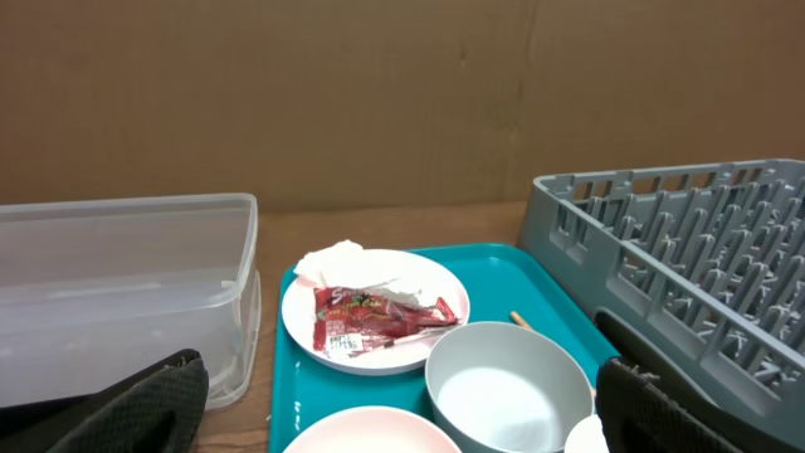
the round pale plate at pixel (393, 360) from gripper fingertips	283 mm
L/R of the teal tray at pixel (507, 282) w.r.t. gripper	right
the teal tray at pixel (507, 282) depth (from camera)	483 mm
